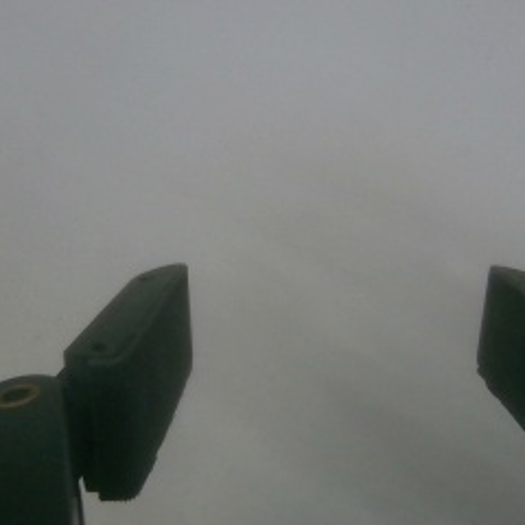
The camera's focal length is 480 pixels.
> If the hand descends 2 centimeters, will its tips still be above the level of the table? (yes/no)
yes
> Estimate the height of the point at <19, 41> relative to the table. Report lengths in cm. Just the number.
0.0
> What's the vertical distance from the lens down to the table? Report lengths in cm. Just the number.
15.3
